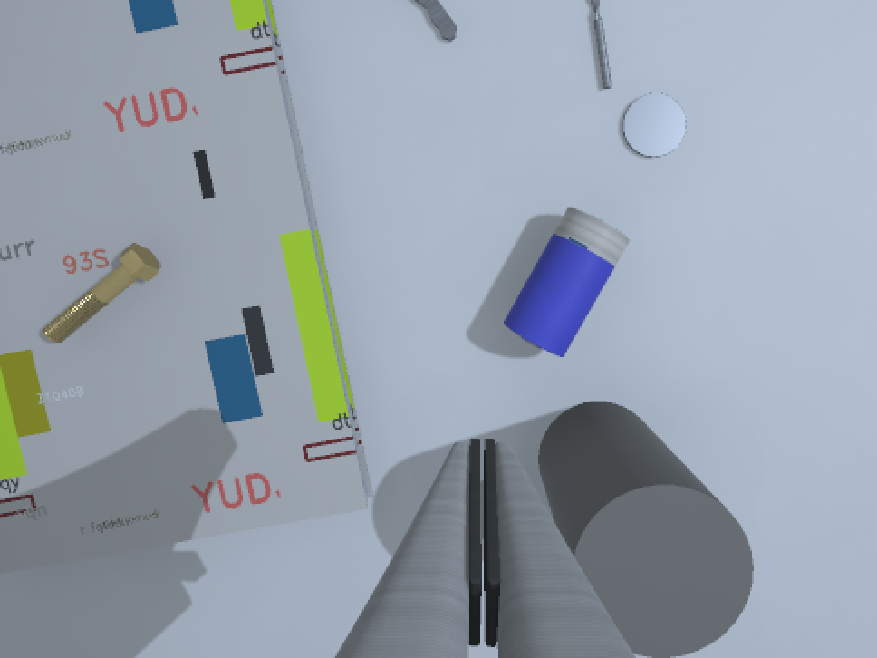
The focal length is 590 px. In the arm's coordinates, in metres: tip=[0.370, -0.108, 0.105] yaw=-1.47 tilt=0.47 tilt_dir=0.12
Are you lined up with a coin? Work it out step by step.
Coin: pixel (655, 125)
Spot straight below the gripper: (477, 349)
Error right in the picture ≈ 0.067 m
Error up in the picture ≈ 0.089 m
Picture right, in the arm's axes = (cos(yaw), sin(yaw)) = (cos(-1.47), sin(-1.47)) = (0.101, -0.995)
Picture up, in the arm's axes = (-sin(yaw), cos(yaw)) = (0.995, 0.101)
Move = error right × picture right + error up × picture up = 0.067 × (0.101, -0.995) + 0.089 × (0.995, 0.101) = (0.095, -0.058) m
Target = tip + move = (0.370, -0.108) + (0.095, -0.058) = (0.465, -0.166) m
Distance to move = √(0.095² + (-0.058)²) = 0.111 m
Lined up (within 0.02 m)? 0.111 ≥ 0.02, so no
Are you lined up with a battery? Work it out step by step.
Battery: pixel (566, 281)
Spot straight below the gripper: (477, 349)
Error right in the picture ≈ 0.031 m
Error up in the picture ≈ 0.029 m
Picture right, in the arm's axes = (cos(yaw), sin(yaw)) = (cos(-1.47), sin(-1.47)) = (0.101, -0.995)
Picture up, in the arm's axes = (-sin(yaw), cos(yaw)) = (0.995, 0.101)
Move = error right × picture right + error up × picture up = 0.031 × (0.101, -0.995) + 0.029 × (0.995, 0.101) = (0.032, -0.028) m
Target = tip + move = (0.370, -0.108) + (0.032, -0.028) = (0.402, -0.136) m
Distance to move = √(0.032² + (-0.028)²) = 0.043 m
Lined up (within 0.02 m)? 0.043 ≥ 0.02, so no
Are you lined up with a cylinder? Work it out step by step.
Cylinder: pixel (644, 532)
Spot straight below the gripper: (477, 349)
Error right in the picture ≈ 0.044 m
Error up in the picture ≈ -0.033 m
Picture right, in the arm's axes = (cos(yaw), sin(yaw)) = (cos(-1.47), sin(-1.47)) = (0.101, -0.995)
Picture up, in the arm's axes = (-sin(yaw), cos(yaw)) = (0.995, 0.101)
Move = error right × picture right + error up × picture up = 0.044 × (0.101, -0.995) + (-0.033) × (0.995, 0.101) = (-0.028, -0.047) m
Target = tip + move = (0.370, -0.108) + (-0.028, -0.047) = (0.342, -0.155) m
Distance to move = √((-0.028)² + (-0.047)²) = 0.055 m
Lined up (within 0.02 m)? 0.055 ≥ 0.02, so no
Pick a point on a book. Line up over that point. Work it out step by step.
Book: pixel (42, 202)
Spot straight below the gripper: (477, 349)
Error right in the picture ≈ -0.165 m
Error up in the picture ≈ 0.056 m
Picture right, in the arm's axes = (cos(yaw), sin(yaw)) = (cos(-1.47), sin(-1.47)) = (0.101, -0.995)
Picture up, in the arm's axes = (-sin(yaw), cos(yaw)) = (0.995, 0.101)
Move = error right × picture right + error up × picture up = -0.165 × (0.101, -0.995) + 0.056 × (0.995, 0.101) = (0.039, 0.170) m
Target = tip + move = (0.370, -0.108) + (0.039, 0.170) = (0.409, 0.062) m
Distance to move = √(0.039² + 0.170²) = 0.174 m
Lined up to begin with (within 0.02 m)? 0.174 ≥ 0.02, so no
